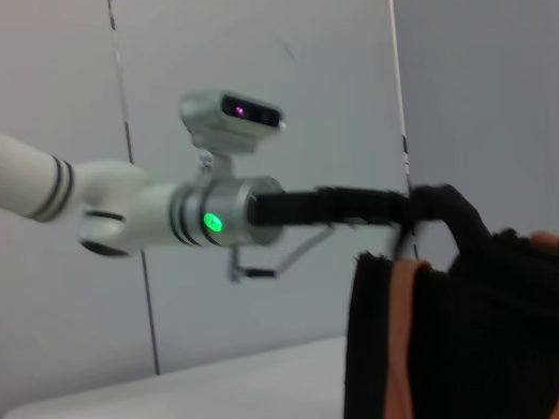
Find a grey panelled wall. Give the pixel, then the depth in meters.
Answer:
(264, 51), 0.964 m
Length of the straight line joining the surface at (382, 28) and the can seen at (280, 279)? Reply in plain English.
Answer:
I can't spot any can.
Compute the depth of the surface at (168, 104) in camera coordinates. Reply in plain English.
Answer:
The camera is 0.927 m from the surface at (168, 104).
How far is the surface at (204, 354) away from the surface at (85, 232)? Reply in plain English.
Answer:
Estimated: 0.410 m.
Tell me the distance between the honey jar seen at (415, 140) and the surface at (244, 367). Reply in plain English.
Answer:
I'd need a view that shows the honey jar, and this one doesn't.
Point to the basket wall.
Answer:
I don't see any basket wall in this image.
